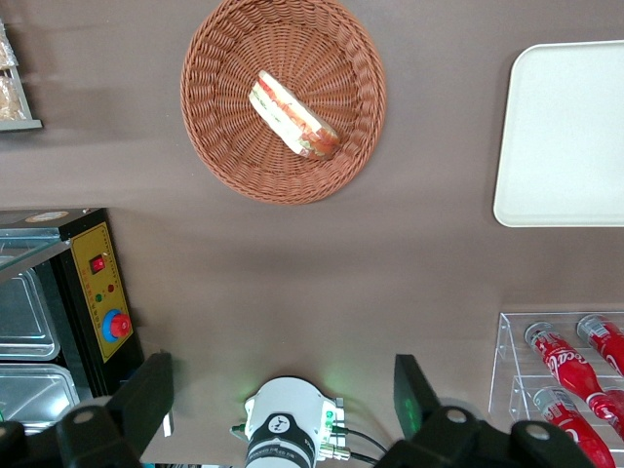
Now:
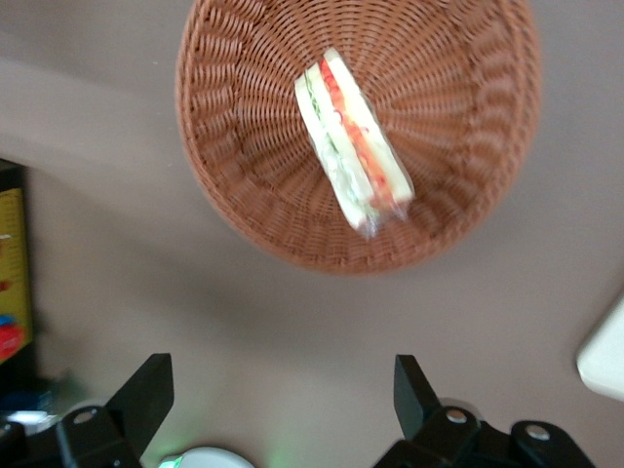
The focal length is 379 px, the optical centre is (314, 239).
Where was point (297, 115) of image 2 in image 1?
[256, 114]
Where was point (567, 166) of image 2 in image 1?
[423, 88]
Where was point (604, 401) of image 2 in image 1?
[524, 235]
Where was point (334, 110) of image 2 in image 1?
[272, 101]
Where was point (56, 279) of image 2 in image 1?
[140, 280]
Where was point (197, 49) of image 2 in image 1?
[190, 96]
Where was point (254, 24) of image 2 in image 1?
[217, 73]
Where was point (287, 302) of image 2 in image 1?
[292, 241]
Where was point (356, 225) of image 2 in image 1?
[300, 153]
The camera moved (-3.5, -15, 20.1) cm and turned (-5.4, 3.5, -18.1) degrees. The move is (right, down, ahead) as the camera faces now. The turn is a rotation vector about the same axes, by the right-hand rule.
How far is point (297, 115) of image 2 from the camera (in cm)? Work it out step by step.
In image 1: (256, 114)
Lens distortion: small
Corrected for the turn = (256, 114) rotated by (5.4, -3.5, 18.1) degrees = (279, 56)
Disparity in y = 56 - 115 = -59 px
Pixels from centre = 56 - 239 = -183 px
Depth = (focal length · move down - pixels from centre · move ahead) / disparity = (379 · (-15) - (-183) · 20.1) / (-59) = (-5685 - (-3678.3)) / (-59) = -2006.7 / (-59) = 34.0 cm
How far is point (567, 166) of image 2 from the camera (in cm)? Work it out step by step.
In image 1: (423, 88)
Lens distortion: small
Corrected for the turn = (423, 88) rotated by (5.4, -3.5, 18.1) degrees = (450, 88)
Disparity in x = 450 - 567 = -117 px
Pixels from centre = 450 - 314 = 136 px
Depth = (focal length · move right - pixels from centre · move ahead) / disparity = (379 · (-3.5) - 136 · 20.1) / (-117) = (-1326.5 - 2733.6) / (-117) = -4060.1 / (-117) = 34.7 cm
